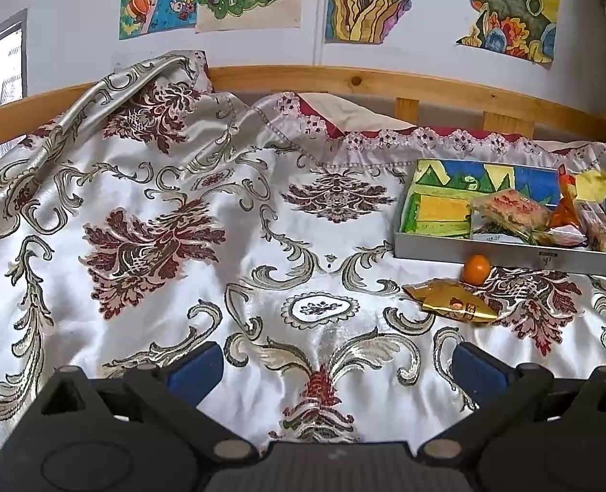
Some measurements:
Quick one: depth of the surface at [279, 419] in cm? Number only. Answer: 20.2
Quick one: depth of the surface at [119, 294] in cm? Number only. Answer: 28.8
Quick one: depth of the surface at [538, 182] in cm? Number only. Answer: 50.1
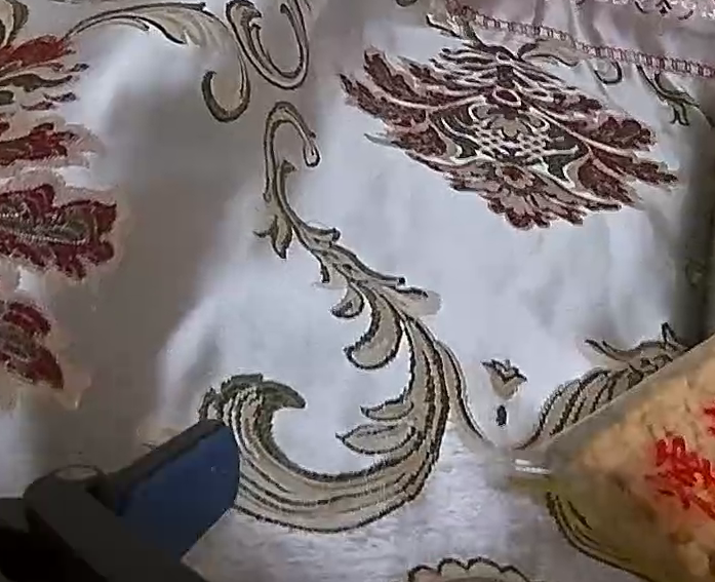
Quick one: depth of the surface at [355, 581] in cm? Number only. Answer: 15.3
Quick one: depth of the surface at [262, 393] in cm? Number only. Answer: 19.3
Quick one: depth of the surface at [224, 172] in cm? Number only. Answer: 23.6
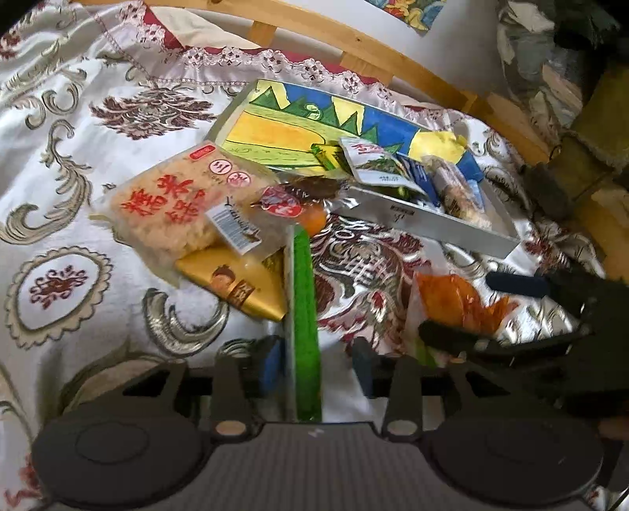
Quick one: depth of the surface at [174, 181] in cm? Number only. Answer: 16.6
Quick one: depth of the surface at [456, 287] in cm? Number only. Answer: 17.1
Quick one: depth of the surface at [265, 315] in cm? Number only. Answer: 14.5
